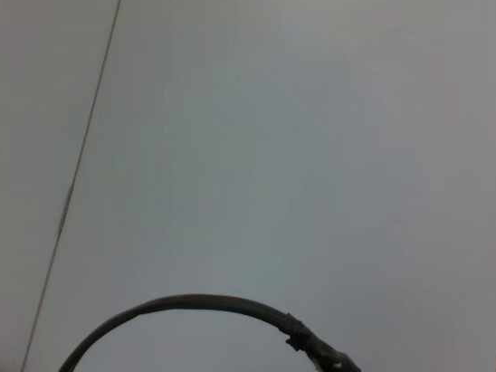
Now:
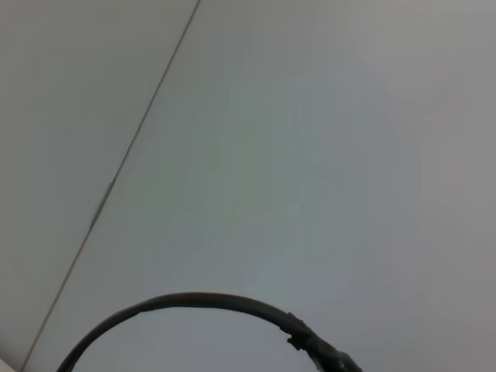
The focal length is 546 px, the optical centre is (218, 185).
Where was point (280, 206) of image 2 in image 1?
[237, 180]
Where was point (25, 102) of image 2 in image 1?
out of view
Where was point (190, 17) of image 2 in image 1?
[117, 9]
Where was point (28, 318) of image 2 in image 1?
[14, 334]
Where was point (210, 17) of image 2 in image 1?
[137, 5]
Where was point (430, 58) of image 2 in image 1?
[354, 10]
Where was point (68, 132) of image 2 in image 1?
[18, 145]
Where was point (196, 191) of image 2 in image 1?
[155, 180]
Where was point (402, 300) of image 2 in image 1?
[366, 247]
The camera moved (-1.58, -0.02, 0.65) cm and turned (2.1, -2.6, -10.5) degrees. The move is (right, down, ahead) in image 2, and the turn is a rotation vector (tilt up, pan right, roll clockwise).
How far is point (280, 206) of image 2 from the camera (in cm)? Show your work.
Match in image 1: (237, 180)
Lens distortion: small
With the camera's turn undone = (237, 180) rotated by (-2.1, 2.6, 10.5) degrees = (261, 206)
Disparity in x = 261 - 280 = -19 px
Pixels from centre = 261 - 218 = 43 px
Depth = (focal length × move right - pixels from centre × move ahead) / disparity = (546 × (-1.58) - 43 × 0.65) / (-19) = (-862.68 - 27.95) / (-19) = -890.63 / (-19) = 46.9 cm
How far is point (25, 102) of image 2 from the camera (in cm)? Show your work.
Match in image 1: out of view, so can't triangulate
Depth ≈ 63.2 cm
